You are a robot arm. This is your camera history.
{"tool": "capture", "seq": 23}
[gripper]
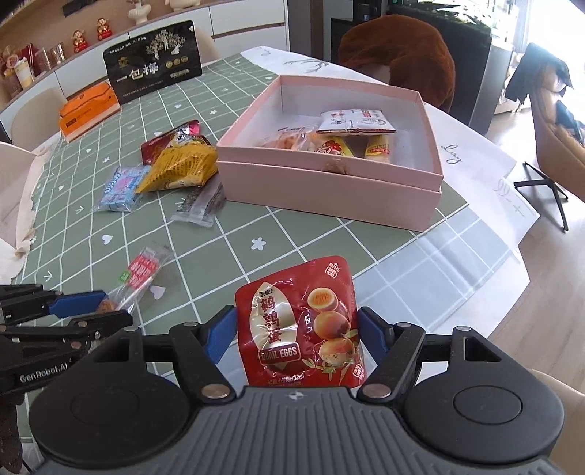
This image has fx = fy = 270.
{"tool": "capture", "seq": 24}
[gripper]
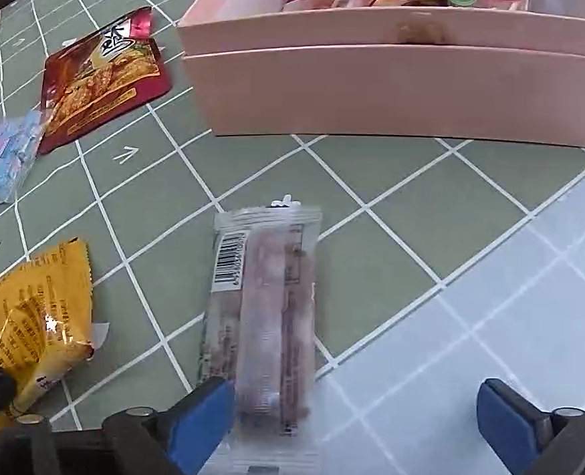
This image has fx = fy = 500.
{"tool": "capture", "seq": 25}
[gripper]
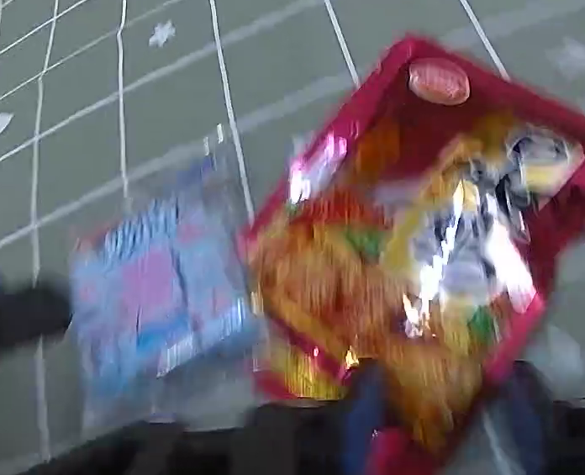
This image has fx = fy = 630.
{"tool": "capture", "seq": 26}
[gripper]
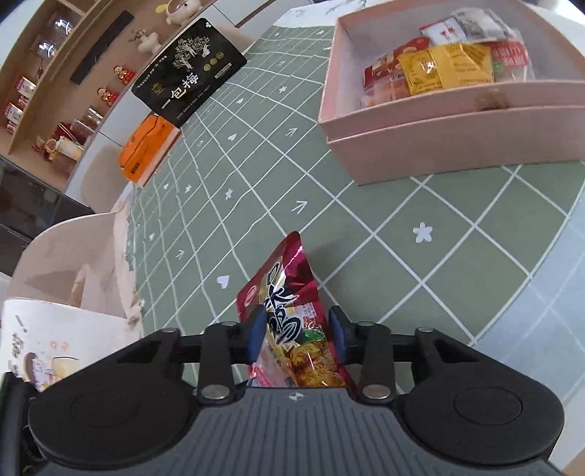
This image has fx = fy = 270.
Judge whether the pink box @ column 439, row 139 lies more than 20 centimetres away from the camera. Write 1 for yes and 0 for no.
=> 0
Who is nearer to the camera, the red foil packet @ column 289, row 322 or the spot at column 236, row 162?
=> red foil packet @ column 289, row 322
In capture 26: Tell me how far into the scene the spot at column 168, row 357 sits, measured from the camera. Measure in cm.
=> 6.9
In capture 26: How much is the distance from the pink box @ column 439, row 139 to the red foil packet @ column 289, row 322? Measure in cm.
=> 13.4
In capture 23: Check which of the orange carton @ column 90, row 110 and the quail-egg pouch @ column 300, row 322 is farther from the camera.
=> orange carton
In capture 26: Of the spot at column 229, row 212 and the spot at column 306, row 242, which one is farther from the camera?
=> spot at column 229, row 212
